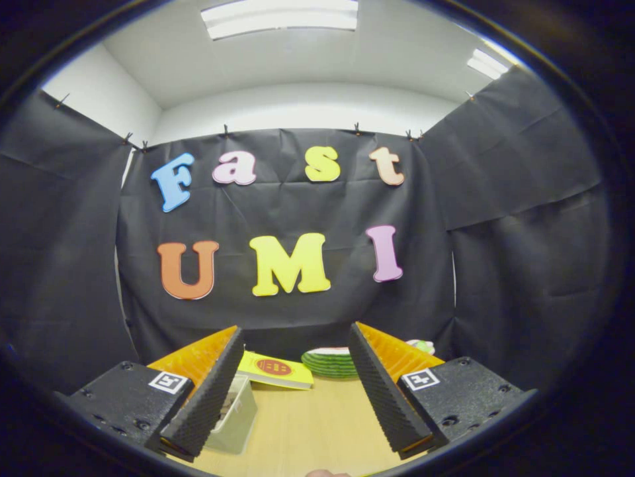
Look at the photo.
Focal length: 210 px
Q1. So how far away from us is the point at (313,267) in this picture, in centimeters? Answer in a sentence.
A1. The estimated depth of the point at (313,267) from the camera is 98.2cm.

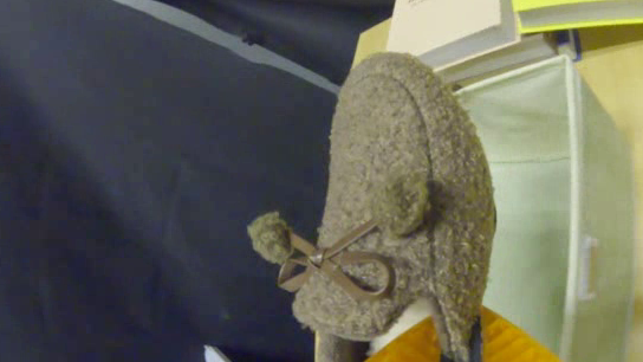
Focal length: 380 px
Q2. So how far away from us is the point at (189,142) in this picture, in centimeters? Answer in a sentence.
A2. The estimated depth of the point at (189,142) from the camera is 94.3cm.

